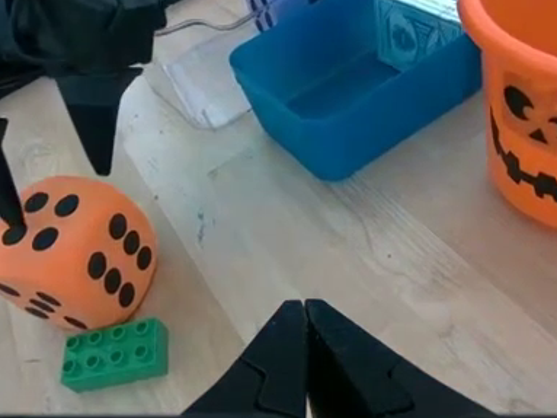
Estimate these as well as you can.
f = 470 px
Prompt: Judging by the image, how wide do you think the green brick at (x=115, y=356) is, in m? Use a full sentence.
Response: Measured across, the green brick at (x=115, y=356) comes to 0.035 m.

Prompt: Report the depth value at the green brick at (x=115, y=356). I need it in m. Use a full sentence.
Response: The camera sees the green brick at (x=115, y=356) at a depth of 0.288 m.

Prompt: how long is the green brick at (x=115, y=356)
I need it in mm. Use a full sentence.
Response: The actual length of the green brick at (x=115, y=356) is close to 66 mm.

